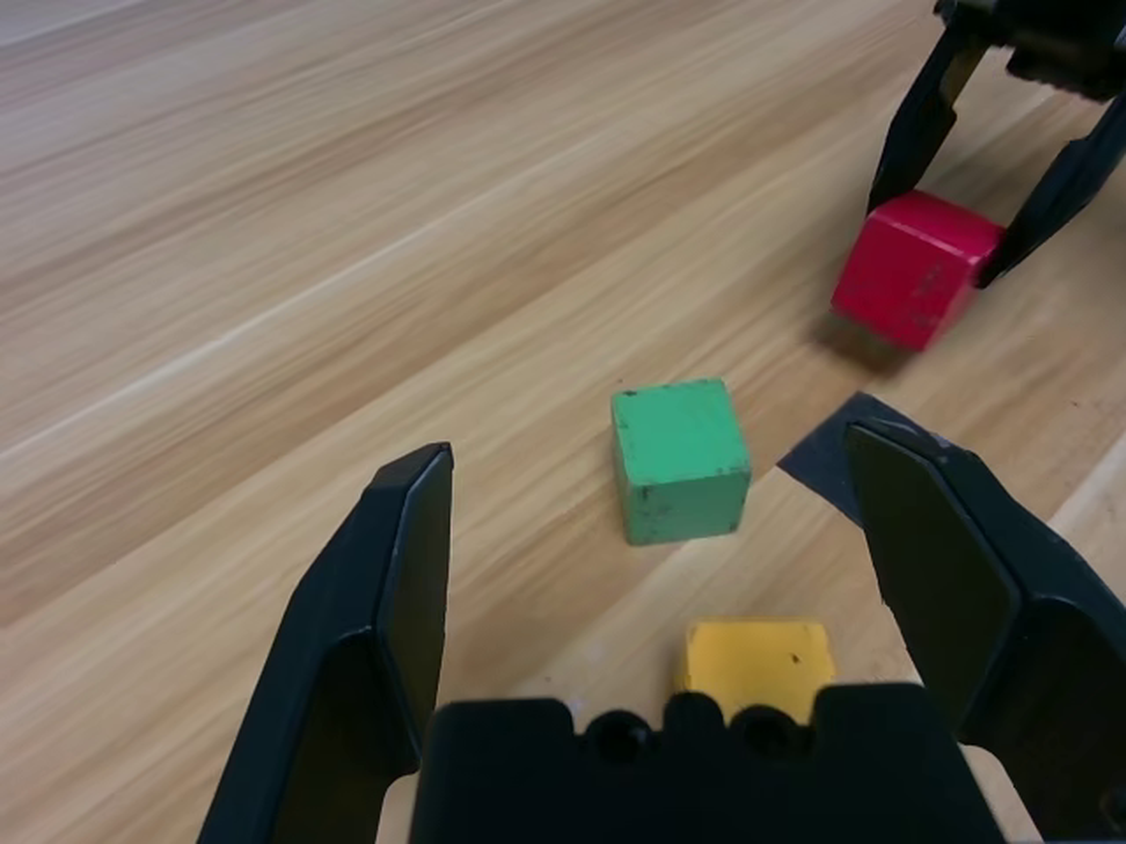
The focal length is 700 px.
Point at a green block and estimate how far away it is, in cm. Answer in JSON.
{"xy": [681, 456], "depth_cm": 22.4}
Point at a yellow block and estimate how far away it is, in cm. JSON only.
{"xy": [745, 660], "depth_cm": 18.1}
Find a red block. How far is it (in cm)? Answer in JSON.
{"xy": [921, 250], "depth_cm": 23.8}
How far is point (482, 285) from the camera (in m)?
0.342
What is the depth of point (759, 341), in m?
0.306
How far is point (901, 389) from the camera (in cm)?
28.4
